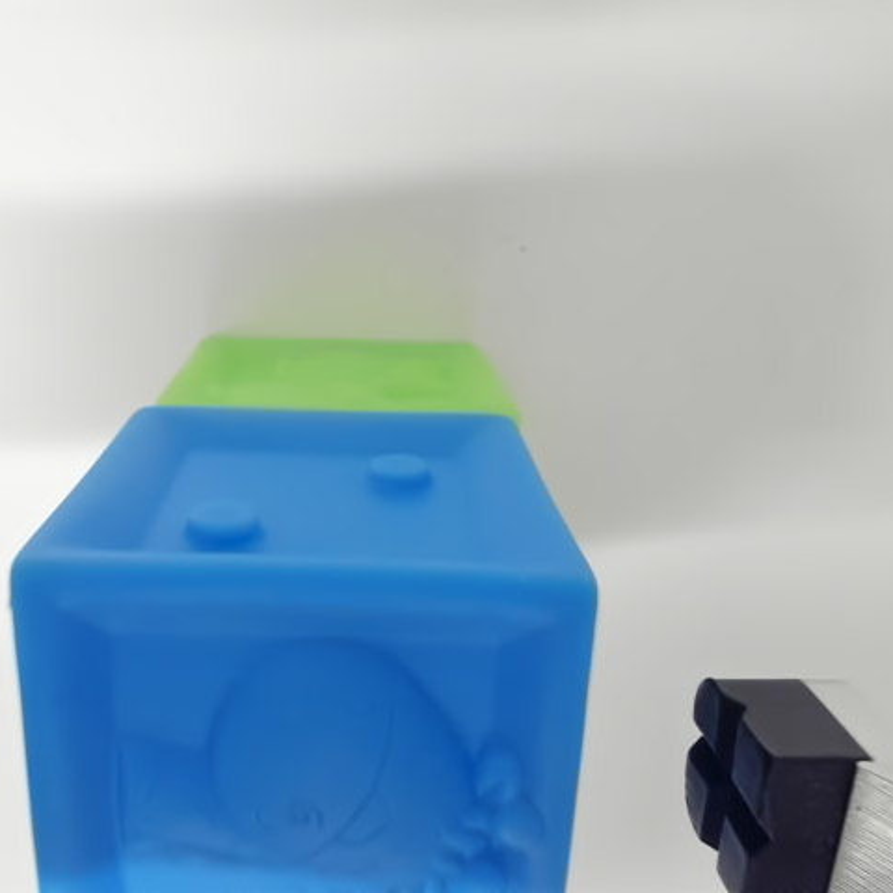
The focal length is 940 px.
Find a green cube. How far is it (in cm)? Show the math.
Location: (268, 373)
Edges: (182, 368), (500, 381)
Span in pixels = sqrt((500 - 182)^2 + (381 - 368)^2) = 318 px
Physical span: about 5.9 cm
Depth = focal length * physical span / span in pixels = 940 * 5.9 / 318 = 17.4 cm
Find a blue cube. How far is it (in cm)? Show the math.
Location: (306, 627)
Edges: (19, 650), (590, 650)
Span in pixels = 590 - 19 = 571 px
Physical span: about 5.3 cm
Depth = focal length * physical span / span in pixels = 940 * 5.3 / 571 = 8.7 cm
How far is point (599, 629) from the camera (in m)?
0.203
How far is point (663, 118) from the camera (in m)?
0.172
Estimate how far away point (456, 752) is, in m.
0.093
